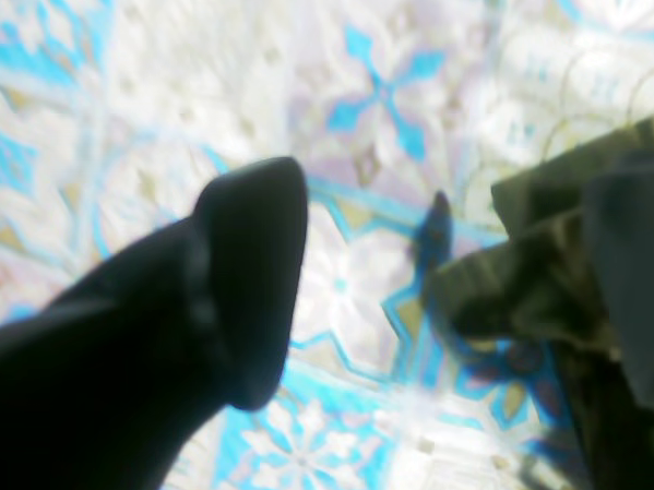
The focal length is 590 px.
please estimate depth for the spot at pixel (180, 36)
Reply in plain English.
Looks like 0.282m.
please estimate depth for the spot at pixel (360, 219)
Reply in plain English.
Looks like 0.262m.
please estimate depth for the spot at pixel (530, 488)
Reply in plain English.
Looks like 0.251m.
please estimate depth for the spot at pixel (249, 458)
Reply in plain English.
Looks like 0.303m.
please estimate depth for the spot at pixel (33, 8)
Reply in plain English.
Looks like 0.311m.
